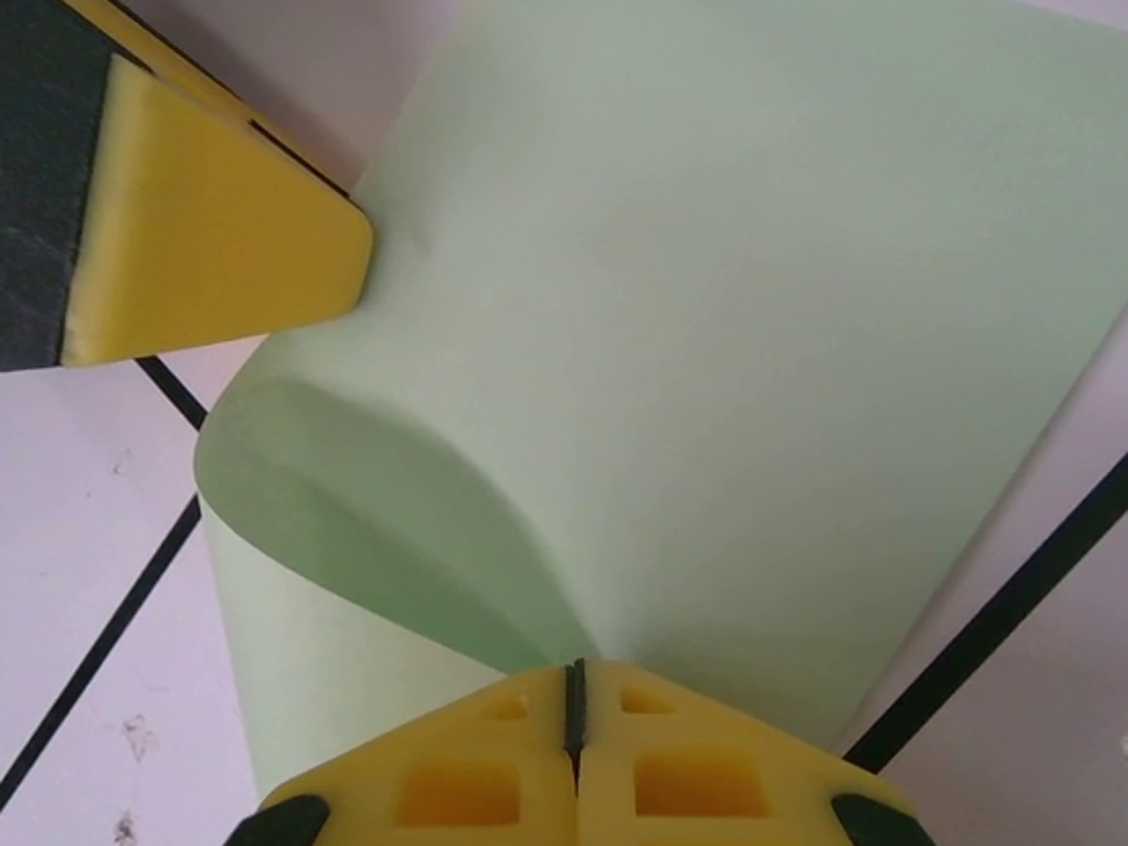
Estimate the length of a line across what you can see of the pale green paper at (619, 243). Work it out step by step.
Actual size ≈ 10.0 cm
Edge pixels: (404, 112), (1003, 479)
Apparent size = √((1003 - 404)² + (479 - 112)²) = 702 px
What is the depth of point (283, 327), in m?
0.111
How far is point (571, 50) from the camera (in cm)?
11.7
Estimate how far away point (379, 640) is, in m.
0.115
